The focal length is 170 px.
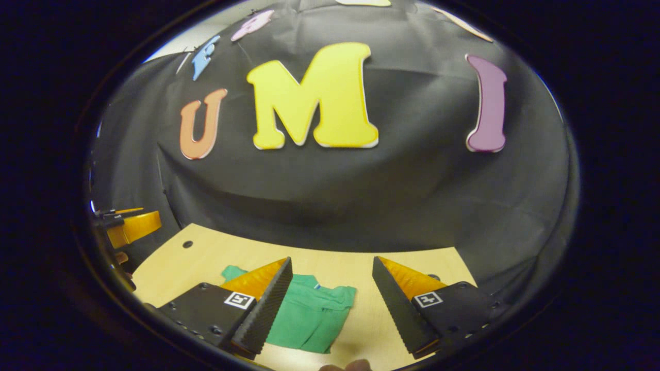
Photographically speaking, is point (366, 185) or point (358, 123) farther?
point (366, 185)

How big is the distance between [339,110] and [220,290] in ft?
1.273

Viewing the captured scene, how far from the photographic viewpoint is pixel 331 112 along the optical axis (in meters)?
0.337

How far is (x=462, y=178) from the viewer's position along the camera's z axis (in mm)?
317

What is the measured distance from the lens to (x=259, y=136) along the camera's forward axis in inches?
15.96

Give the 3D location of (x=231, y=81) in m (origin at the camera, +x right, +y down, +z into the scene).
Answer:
(-0.336, -0.417, 0.360)

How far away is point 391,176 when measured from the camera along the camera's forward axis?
36.8 centimetres

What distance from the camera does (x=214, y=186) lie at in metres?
0.515

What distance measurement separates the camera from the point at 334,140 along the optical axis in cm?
36.3

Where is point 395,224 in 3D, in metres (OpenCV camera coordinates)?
(0.180, 0.109, 0.427)

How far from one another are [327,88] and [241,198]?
461mm

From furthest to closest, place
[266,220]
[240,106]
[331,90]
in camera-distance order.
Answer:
[266,220] > [240,106] > [331,90]

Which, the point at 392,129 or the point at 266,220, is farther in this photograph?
the point at 266,220

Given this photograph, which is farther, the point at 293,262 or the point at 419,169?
the point at 293,262

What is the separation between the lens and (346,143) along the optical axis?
358 millimetres

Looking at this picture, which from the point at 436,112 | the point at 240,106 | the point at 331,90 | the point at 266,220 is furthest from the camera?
the point at 266,220

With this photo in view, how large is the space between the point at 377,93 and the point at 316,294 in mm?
531

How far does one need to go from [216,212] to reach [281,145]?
1.537ft

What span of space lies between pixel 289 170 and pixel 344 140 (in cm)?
16.9

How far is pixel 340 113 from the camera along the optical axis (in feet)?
1.091

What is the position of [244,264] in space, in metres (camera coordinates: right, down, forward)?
(-0.255, 0.249, 0.397)

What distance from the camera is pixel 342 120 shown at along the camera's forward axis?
13.33 inches

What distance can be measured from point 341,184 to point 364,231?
172 millimetres
